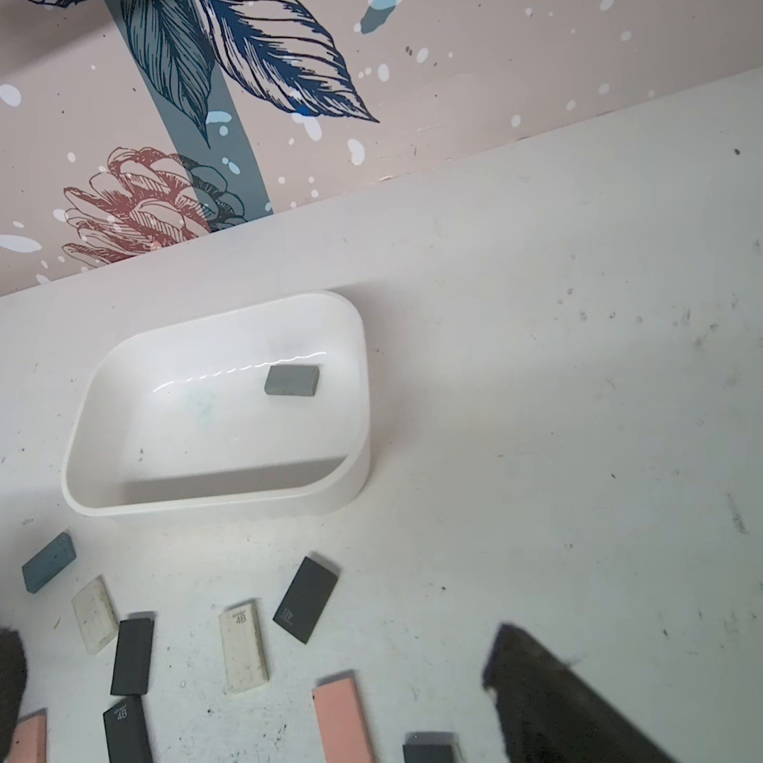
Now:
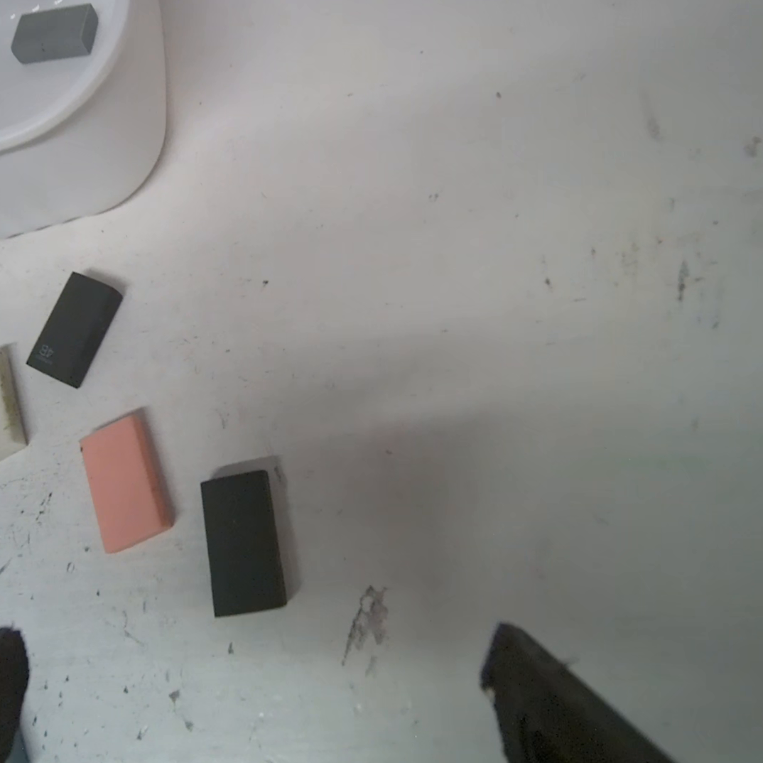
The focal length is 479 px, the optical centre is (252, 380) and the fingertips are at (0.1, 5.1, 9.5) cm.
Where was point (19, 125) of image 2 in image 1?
[302, 488]
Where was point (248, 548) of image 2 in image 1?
out of view
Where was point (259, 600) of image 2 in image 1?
out of view
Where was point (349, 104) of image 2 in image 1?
[501, 463]
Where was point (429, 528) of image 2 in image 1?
out of view
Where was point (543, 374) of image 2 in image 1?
[668, 710]
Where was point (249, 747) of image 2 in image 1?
out of view
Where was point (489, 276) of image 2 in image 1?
[617, 619]
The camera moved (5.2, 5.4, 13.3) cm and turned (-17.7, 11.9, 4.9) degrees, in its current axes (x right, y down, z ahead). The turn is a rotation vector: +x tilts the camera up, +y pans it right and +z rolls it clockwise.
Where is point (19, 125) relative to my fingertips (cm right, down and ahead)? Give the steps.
Match in image 1: (302, 488)
Lens distortion: small, but non-square pixels can throw off triangulation
Depth by eye ≈ 17.1 cm
Right of the camera ≈ -8.4 cm
Down from the camera ≈ -8.5 cm
From the fingertips = (right, down, depth) - fingertips = (-8.4, -8.5, 17.1) - (0.1, 5.1, 9.5) = (-8.5, -13.6, 7.6) cm
Between the fingers? no
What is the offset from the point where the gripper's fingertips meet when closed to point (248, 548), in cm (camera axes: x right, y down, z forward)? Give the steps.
Match in image 1: out of view, so can't triangulate
Depth by eye ≈ 17.0 cm
Right of the camera ≈ -0.1 cm
Down from the camera ≈ 5.5 cm
From the fingertips = (right, down, depth) - fingertips = (-0.1, 5.5, 17.0) - (0.1, 5.1, 9.5) = (-0.2, 0.4, 7.5) cm
Between the fingers? no
